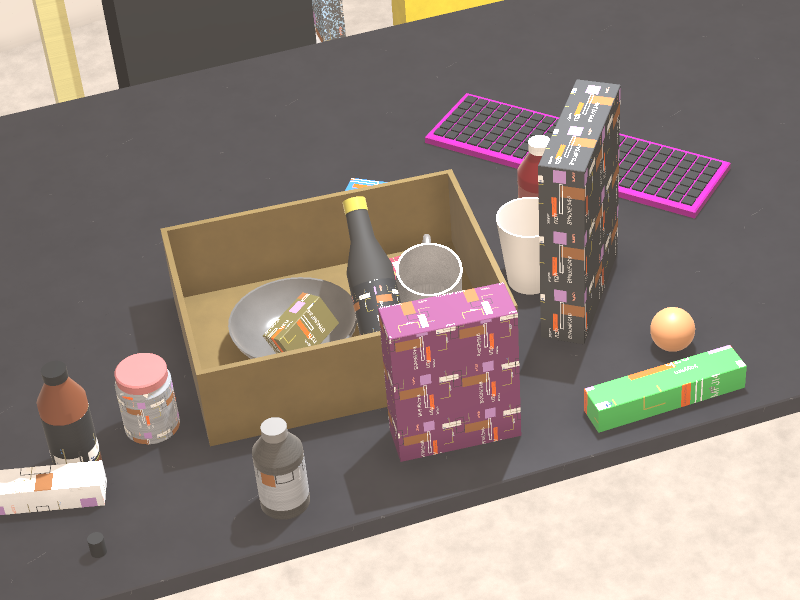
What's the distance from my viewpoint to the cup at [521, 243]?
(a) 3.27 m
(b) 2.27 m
(b)

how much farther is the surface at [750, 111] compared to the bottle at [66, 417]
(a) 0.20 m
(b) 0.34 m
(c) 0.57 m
(c)

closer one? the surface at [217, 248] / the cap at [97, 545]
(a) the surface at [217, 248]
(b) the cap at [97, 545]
(b)

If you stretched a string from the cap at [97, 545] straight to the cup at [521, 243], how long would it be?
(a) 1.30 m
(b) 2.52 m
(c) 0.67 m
(c)

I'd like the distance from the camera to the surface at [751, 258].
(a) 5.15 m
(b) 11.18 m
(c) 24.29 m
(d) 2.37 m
(d)

